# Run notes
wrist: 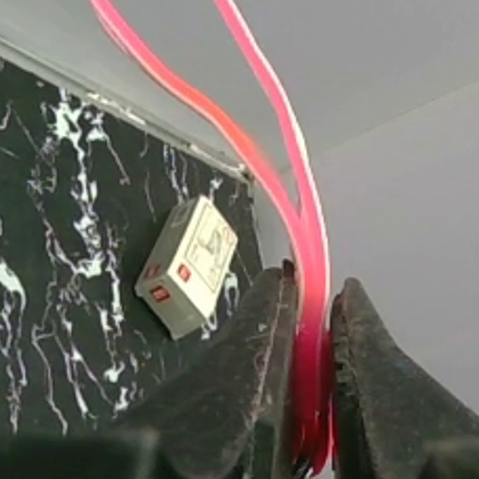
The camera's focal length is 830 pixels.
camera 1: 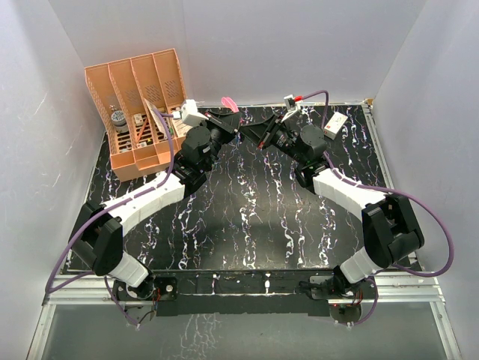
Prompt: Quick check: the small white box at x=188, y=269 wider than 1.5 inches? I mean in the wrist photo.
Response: yes

